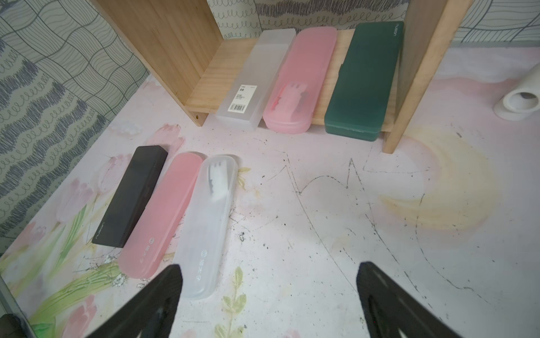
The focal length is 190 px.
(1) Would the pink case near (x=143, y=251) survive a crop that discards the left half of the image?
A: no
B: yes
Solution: A
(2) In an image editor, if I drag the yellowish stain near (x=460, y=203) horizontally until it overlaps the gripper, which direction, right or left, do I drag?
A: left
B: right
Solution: A
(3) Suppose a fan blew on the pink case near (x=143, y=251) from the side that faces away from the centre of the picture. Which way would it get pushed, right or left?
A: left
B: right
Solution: B
